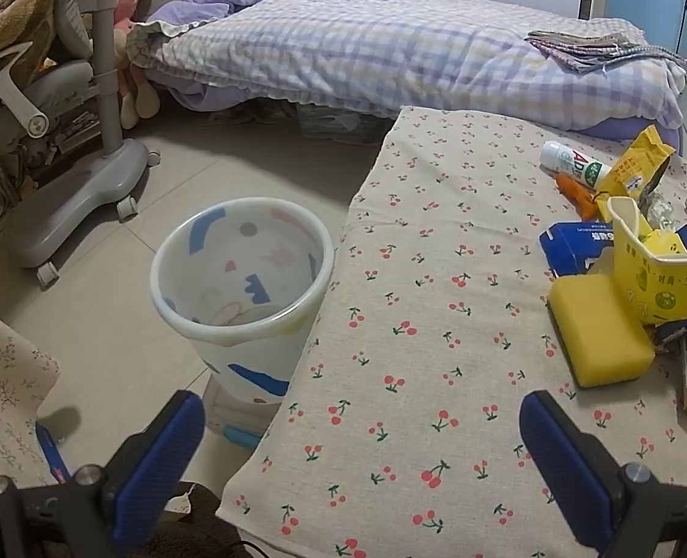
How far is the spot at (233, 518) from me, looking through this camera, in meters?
approx. 0.203 meters
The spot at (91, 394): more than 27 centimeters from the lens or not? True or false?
true
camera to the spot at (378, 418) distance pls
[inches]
approx. 8.8 inches
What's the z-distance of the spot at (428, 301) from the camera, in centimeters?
approx. 28.3 centimeters
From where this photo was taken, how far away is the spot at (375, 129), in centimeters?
approx. 106.9 centimeters
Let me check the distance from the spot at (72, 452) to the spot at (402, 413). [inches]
approx. 25.5 inches
